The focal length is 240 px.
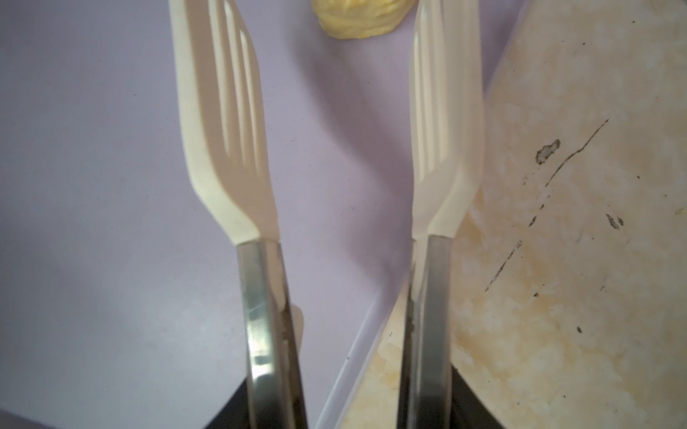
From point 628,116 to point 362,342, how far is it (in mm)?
244

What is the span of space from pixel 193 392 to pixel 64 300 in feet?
0.28

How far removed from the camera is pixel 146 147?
13.3cm

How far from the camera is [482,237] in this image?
0.548ft

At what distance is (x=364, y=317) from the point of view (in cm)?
15.6

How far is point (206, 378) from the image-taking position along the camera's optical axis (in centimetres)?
14.7

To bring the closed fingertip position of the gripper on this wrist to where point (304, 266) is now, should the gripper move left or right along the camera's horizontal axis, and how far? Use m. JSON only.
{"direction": "left", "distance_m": 0.026}

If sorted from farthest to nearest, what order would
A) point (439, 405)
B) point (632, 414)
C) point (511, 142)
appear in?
point (632, 414), point (511, 142), point (439, 405)

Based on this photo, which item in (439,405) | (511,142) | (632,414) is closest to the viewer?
(439,405)

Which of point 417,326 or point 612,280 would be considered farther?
point 612,280

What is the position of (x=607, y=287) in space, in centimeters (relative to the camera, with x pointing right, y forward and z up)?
(19.7, 18.3, -5.6)

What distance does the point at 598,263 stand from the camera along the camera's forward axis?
7.10 inches

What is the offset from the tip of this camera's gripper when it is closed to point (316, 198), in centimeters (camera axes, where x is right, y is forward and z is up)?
(-1.8, 5.1, 5.6)

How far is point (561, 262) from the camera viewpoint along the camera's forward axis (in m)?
0.18

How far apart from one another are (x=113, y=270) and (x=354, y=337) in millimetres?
146

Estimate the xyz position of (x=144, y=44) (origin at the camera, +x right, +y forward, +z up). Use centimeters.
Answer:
(-10.9, 12.8, 8.3)

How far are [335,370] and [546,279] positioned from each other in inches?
6.42

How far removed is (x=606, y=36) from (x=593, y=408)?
0.26 metres

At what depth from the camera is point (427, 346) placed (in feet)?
0.21

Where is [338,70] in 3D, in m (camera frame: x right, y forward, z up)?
(-0.006, 0.142, 0.076)

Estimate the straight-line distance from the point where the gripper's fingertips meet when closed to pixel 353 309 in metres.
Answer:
0.06

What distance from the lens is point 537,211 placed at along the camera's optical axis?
171 mm

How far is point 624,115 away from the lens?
0.17 m

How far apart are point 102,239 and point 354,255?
143mm

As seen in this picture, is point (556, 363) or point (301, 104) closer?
point (301, 104)

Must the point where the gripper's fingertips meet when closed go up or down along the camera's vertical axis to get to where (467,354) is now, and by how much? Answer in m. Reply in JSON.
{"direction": "down", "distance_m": 0.047}

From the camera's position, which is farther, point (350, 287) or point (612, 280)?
point (612, 280)
